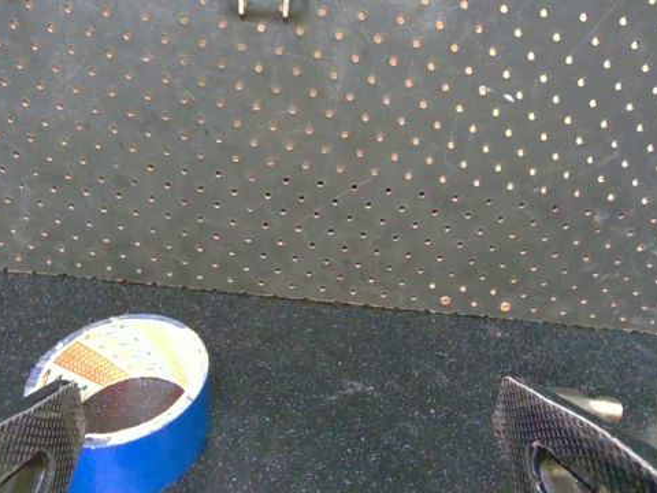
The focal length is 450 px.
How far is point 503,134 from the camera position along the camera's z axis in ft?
1.085

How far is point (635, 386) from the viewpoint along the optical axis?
0.346 metres

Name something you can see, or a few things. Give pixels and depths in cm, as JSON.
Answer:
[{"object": "tape roll", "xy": [122, 390], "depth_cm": 27.2}]

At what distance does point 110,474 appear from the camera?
0.198m

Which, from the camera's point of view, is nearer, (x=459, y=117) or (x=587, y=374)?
(x=459, y=117)

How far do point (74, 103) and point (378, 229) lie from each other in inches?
9.56

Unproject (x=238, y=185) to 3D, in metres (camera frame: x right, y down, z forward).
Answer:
(-0.068, -0.046, 0.337)

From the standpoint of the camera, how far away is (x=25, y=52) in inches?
11.48

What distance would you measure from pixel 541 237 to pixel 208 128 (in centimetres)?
26.8

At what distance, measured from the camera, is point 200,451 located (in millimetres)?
243

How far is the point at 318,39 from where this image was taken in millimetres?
299

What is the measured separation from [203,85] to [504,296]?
0.289m

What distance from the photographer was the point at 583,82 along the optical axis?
31.9 centimetres

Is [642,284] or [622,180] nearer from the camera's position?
[622,180]

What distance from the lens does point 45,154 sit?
1.052 feet

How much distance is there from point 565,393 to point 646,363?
0.106m

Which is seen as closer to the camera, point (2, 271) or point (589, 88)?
point (589, 88)

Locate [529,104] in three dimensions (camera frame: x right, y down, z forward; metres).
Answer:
(0.138, -0.098, 0.323)
